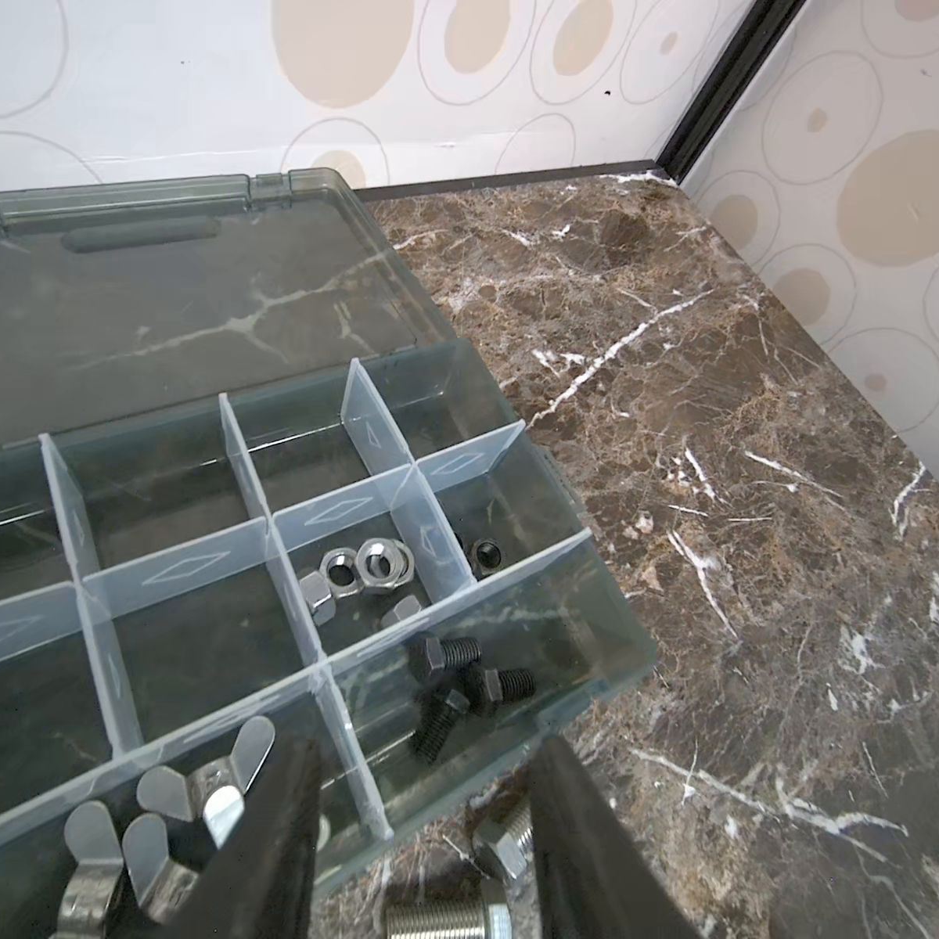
the silver nut at pixel (318, 581) lateral displacement (cm) = 5.0 left
the pale divider at pixel (110, 676) distance from fingertips (cm) = 15.6
end effector to the grey translucent plastic organiser box at pixel (37, 601) axial (cm) = 9.0
move to the box lid at pixel (37, 311) in tool frame (cm) = 22.7 left, 2.5 up, 25.2 forward
